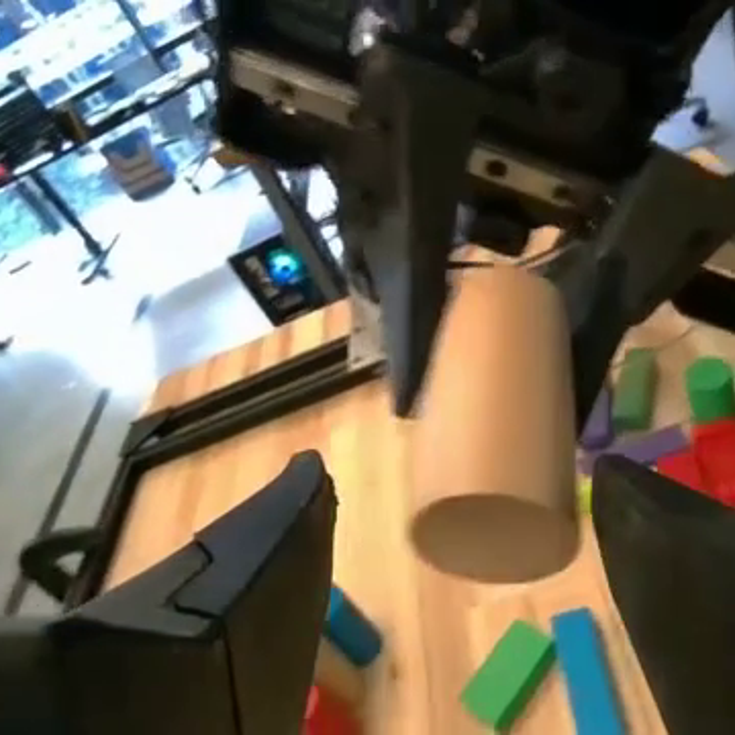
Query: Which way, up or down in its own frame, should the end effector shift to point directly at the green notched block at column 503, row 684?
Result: Down
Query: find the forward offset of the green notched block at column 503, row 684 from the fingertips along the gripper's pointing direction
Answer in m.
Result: Around 0.204 m
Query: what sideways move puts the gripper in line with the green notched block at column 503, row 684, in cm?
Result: 4.8 cm right
